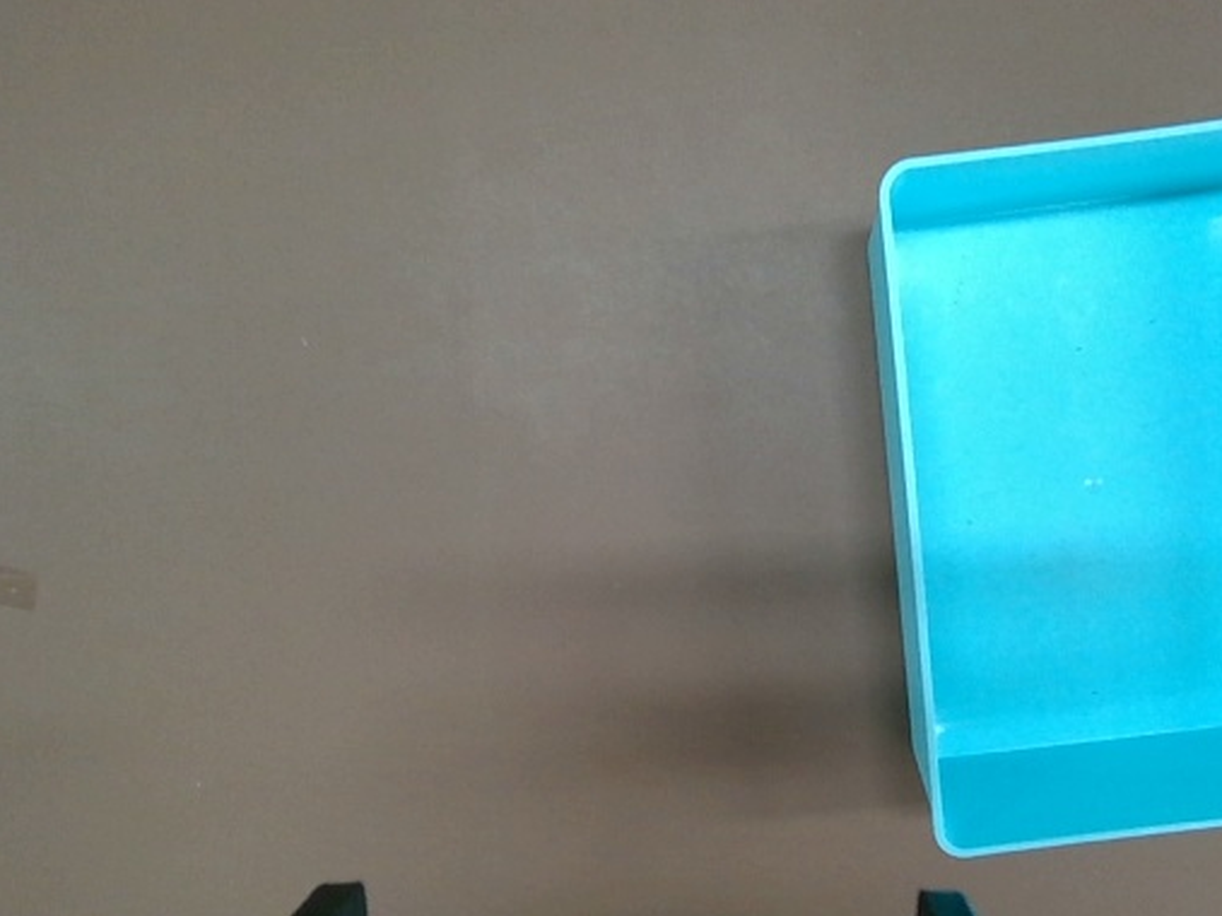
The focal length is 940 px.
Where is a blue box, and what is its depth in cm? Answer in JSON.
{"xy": [1165, 343], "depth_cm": 49.9}
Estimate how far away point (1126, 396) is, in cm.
50.4
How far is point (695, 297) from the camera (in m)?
0.500
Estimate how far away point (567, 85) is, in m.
0.482
